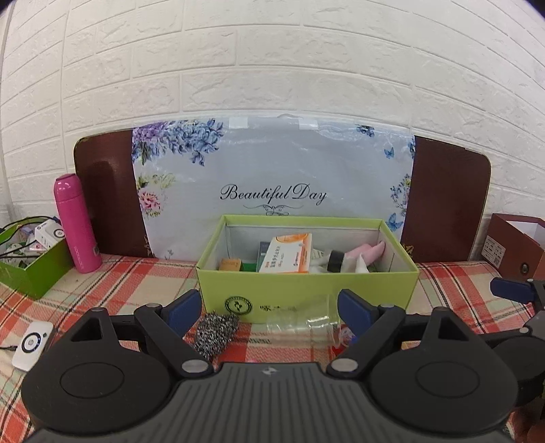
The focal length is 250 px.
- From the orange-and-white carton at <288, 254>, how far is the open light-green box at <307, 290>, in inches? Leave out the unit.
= 2.9
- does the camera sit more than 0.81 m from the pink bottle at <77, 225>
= Nope.
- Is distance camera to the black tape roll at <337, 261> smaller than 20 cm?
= Nope.
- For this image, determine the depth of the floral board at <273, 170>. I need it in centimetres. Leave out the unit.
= 39.1
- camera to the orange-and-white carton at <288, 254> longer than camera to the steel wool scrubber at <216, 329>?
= Yep.
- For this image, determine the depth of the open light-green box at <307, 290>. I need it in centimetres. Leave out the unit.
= 29.0
